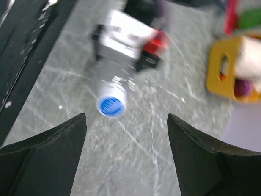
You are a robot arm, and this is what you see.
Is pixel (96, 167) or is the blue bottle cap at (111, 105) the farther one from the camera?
Pixel (96, 167) is deeper.
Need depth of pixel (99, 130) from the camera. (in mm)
The depth is 458 mm.
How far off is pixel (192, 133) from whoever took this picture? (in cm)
About 9.7 cm from the camera.
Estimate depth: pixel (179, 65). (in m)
I'd estimate 0.528 m.
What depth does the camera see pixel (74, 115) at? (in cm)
Maybe 42.1 cm.
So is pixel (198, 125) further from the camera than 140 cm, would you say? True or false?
false
